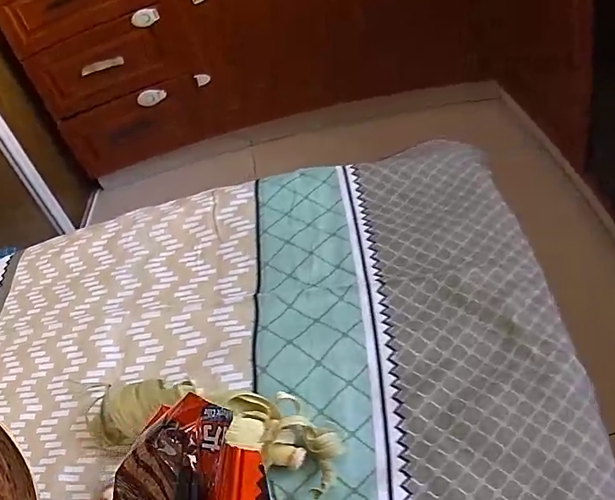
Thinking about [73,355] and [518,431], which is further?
[73,355]

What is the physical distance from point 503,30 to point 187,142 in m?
0.929

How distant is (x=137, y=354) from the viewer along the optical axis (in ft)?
1.241

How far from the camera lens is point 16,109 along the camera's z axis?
1.217m

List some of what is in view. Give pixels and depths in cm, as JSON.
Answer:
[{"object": "patterned tablecloth", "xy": [465, 350], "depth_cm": 32.4}]

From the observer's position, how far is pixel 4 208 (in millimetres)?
1083

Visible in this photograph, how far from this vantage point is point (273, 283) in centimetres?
40.6

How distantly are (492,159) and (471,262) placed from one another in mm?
973

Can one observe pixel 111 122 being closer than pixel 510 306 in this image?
No

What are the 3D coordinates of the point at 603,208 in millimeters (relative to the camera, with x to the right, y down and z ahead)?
(623, -116, 968)

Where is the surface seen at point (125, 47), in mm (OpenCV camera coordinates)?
(-446, -549, 1236)

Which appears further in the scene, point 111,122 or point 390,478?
point 111,122

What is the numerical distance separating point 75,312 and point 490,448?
361 mm

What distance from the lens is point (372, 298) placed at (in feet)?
1.221

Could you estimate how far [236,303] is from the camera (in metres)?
0.392

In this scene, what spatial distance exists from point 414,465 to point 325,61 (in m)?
1.241

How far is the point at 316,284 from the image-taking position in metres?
0.394

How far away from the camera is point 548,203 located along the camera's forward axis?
43.65 inches
